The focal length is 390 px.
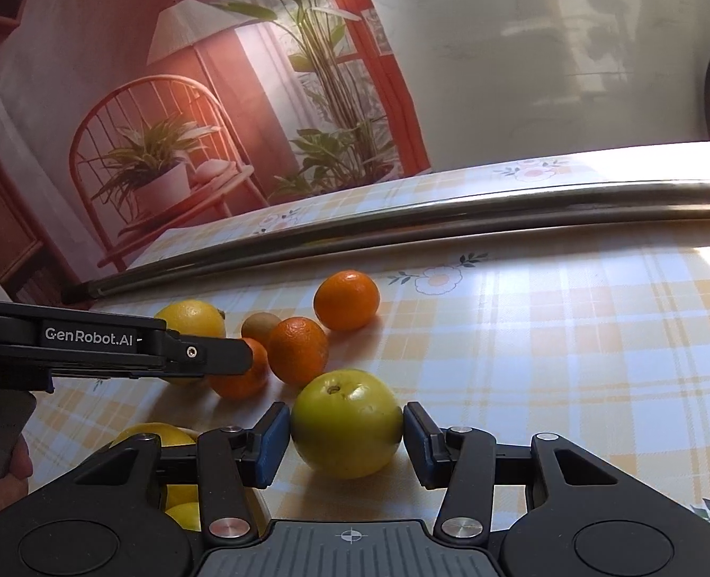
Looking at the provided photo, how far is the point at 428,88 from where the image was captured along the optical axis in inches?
45.87

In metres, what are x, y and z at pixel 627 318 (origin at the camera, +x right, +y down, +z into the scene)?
(0.141, 0.013, 0.170)

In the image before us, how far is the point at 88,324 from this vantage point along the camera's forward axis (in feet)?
0.38

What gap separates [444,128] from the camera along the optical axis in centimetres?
123.0

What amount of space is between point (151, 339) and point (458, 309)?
0.17 meters

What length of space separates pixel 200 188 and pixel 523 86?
1.02m

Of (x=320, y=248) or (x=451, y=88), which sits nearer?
(x=320, y=248)

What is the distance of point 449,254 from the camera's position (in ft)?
0.89

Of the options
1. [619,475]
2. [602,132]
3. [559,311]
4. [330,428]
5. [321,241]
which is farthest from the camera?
[602,132]

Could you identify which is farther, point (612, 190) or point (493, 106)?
point (493, 106)

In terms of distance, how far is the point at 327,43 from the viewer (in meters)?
0.89

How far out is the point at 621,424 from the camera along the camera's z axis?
0.13 metres

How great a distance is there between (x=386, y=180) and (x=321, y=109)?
281 mm

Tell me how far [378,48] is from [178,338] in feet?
3.47

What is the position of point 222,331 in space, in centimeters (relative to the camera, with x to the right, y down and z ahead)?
(-8.9, 2.8, 25.6)

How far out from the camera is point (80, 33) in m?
0.61

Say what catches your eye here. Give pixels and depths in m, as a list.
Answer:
- green apple (347, 423): 0.126 m
- plaid tablecloth (577, 346): 0.171 m

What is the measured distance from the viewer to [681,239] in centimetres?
19.1
